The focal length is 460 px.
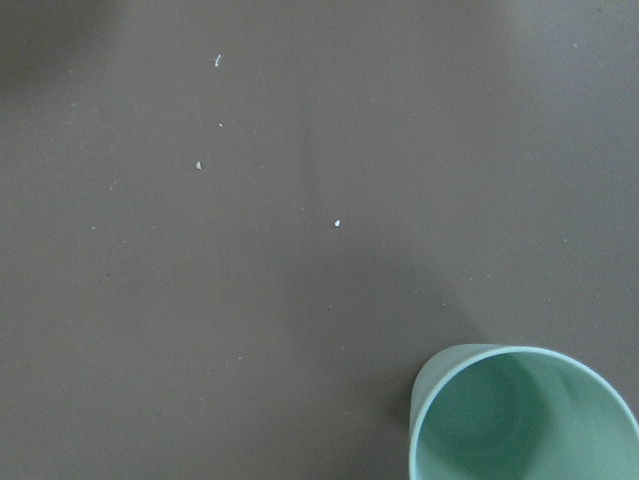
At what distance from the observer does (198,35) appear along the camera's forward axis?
0.258m

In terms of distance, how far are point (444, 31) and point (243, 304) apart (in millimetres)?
180

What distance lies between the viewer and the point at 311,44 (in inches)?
9.93

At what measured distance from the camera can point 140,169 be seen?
0.836 ft

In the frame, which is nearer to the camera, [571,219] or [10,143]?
[571,219]

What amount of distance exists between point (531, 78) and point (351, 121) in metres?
0.095

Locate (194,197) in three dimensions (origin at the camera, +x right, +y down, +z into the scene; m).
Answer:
(-0.068, -0.024, 0.251)

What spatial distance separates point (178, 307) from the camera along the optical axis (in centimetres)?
24.7

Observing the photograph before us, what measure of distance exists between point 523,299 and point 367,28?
0.164m

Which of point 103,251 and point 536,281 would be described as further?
point 103,251

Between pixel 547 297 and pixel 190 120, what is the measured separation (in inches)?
8.22

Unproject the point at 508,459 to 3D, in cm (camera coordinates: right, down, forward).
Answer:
(8.8, 10.1, 21.6)

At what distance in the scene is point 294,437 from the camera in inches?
9.31

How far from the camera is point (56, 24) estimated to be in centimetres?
26.6

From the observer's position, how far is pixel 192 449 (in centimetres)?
24.0

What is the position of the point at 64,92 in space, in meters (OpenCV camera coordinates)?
(-0.145, -0.085, 0.262)

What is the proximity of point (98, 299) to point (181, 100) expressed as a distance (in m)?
0.117

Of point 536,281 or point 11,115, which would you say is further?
point 11,115

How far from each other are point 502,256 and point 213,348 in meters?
0.156

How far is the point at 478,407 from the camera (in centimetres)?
22.9

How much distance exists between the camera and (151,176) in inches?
10.00
